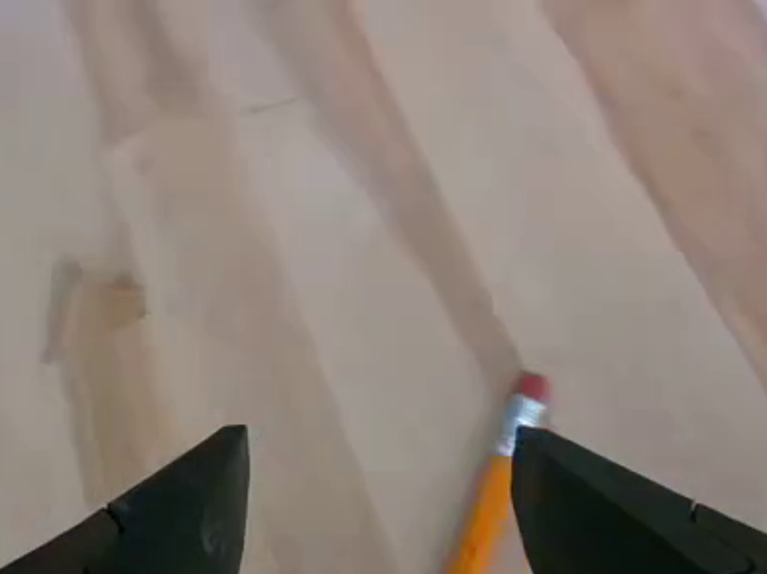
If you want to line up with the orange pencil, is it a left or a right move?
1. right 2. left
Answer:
1
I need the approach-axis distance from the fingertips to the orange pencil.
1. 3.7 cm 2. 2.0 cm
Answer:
1
